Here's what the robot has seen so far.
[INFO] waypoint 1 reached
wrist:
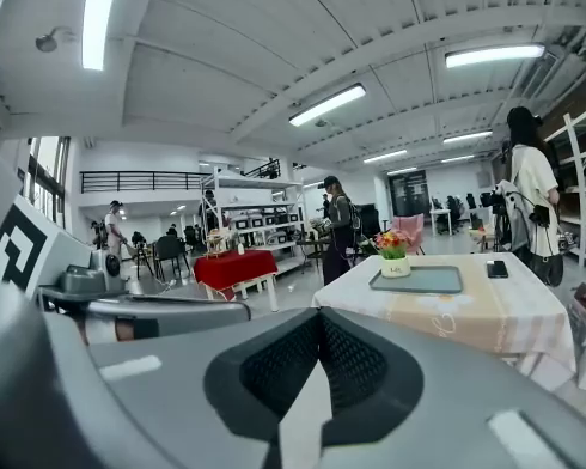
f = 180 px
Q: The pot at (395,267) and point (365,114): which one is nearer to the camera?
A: the pot at (395,267)
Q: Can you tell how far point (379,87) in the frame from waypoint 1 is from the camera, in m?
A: 2.03 metres
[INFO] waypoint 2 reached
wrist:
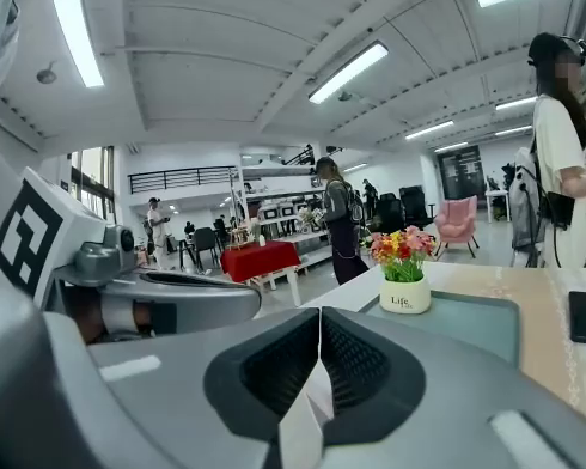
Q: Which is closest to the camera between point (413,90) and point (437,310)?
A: point (437,310)
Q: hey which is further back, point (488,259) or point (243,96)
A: point (243,96)
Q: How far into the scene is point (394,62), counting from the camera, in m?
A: 1.61 metres
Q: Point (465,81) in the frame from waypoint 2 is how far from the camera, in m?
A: 1.61 metres
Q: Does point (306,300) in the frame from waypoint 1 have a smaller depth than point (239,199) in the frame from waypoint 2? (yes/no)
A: yes
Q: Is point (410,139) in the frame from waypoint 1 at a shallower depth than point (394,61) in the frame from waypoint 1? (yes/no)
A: no
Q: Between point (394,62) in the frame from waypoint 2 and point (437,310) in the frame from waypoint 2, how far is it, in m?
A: 3.00 metres
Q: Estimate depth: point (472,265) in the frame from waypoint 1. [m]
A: 0.56 metres
